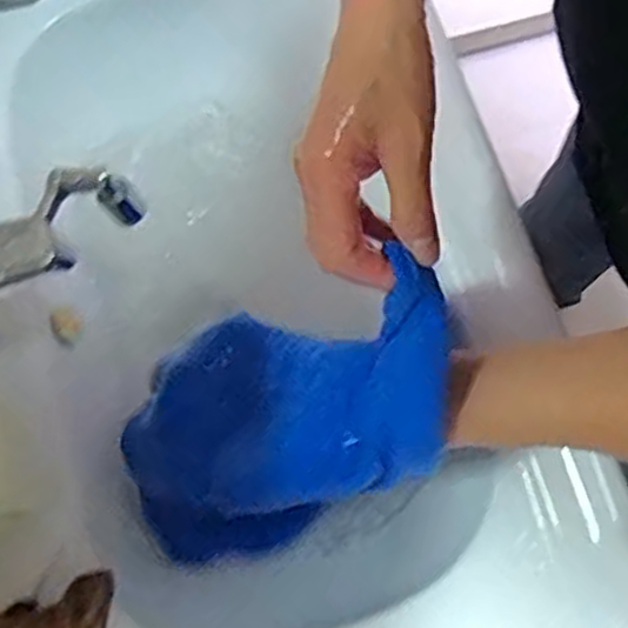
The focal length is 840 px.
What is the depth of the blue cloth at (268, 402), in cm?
52.3
